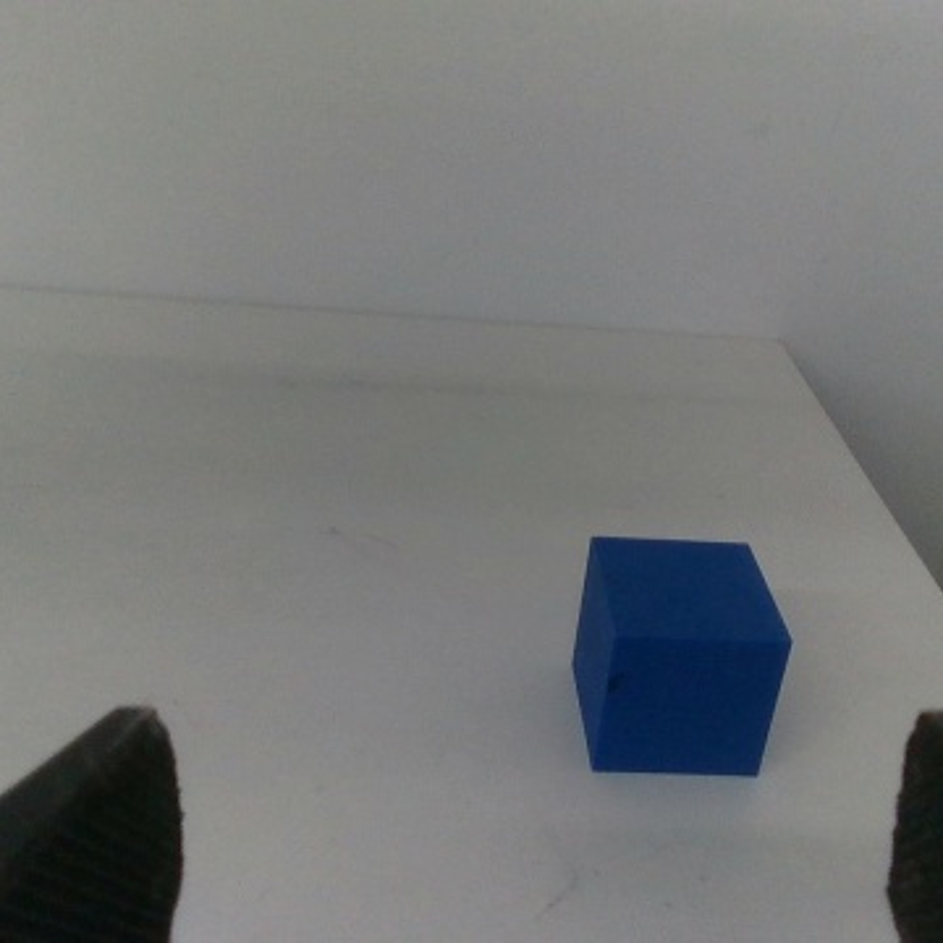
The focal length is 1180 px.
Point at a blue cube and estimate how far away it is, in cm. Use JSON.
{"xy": [677, 653], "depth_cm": 32.3}
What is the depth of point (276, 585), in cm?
41.3
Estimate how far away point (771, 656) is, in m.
0.324
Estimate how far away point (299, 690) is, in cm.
36.6
